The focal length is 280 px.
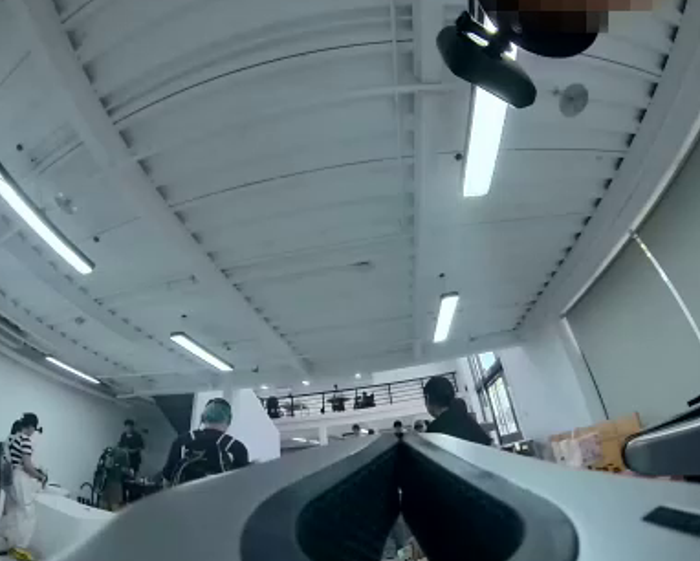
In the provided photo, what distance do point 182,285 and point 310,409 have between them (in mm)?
3628

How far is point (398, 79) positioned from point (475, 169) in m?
0.688

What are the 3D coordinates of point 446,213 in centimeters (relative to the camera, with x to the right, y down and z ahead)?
(79.5, -57.4, 220.6)

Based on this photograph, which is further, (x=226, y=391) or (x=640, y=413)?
(x=226, y=391)

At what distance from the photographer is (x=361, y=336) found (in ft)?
13.033

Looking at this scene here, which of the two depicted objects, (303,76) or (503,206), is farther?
(503,206)

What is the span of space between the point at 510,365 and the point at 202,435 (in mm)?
5069

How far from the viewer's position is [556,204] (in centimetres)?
211.6

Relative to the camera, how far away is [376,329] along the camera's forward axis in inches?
150.03

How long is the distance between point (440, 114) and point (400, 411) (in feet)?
16.547

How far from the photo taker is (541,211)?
2198 millimetres

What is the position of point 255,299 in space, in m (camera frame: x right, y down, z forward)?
(-1.039, 0.203, 3.024)

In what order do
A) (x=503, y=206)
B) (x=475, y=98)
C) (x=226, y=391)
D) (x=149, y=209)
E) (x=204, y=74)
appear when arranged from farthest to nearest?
1. (x=226, y=391)
2. (x=503, y=206)
3. (x=149, y=209)
4. (x=204, y=74)
5. (x=475, y=98)

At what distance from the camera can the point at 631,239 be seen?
192.8cm

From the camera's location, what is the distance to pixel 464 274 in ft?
9.575

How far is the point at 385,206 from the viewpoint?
2.135m

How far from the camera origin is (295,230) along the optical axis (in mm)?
2280

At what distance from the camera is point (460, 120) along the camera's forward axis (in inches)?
61.59

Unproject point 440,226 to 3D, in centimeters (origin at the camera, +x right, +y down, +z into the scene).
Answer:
(78.5, -48.5, 232.3)

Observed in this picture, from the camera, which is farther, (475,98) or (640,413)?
(640,413)

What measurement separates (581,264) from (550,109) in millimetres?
1987

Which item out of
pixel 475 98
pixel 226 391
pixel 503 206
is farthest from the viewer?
pixel 226 391

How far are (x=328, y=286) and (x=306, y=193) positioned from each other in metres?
1.172
